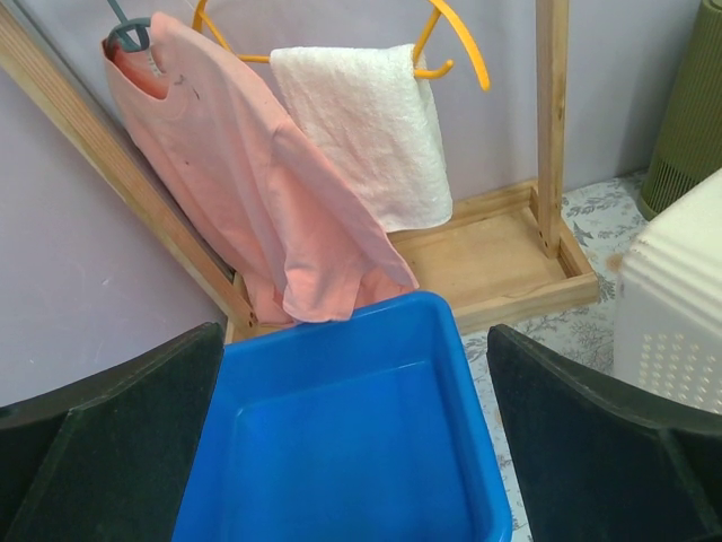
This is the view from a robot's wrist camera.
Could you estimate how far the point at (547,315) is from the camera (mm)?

631 millimetres

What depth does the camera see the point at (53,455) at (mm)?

69 millimetres

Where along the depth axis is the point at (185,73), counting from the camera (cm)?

37.0 centimetres

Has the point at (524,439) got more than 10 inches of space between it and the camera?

No

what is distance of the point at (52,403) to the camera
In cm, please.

8.1 centimetres

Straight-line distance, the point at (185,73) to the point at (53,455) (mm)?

376 millimetres

